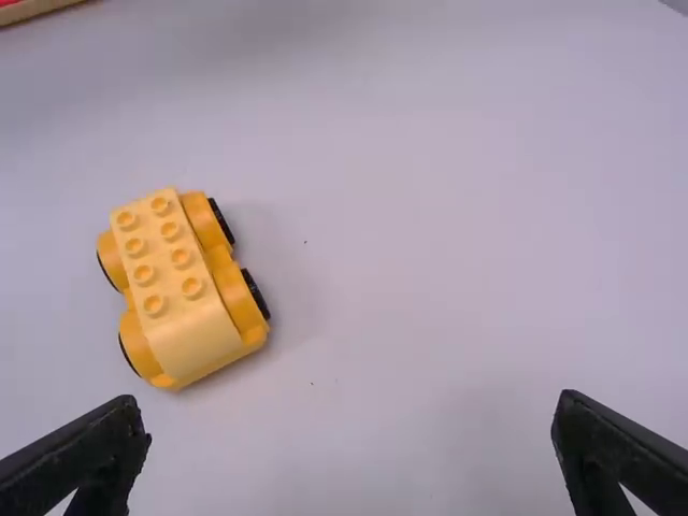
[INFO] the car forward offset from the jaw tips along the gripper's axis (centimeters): 8.1
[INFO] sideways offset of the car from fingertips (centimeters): left: 7.0
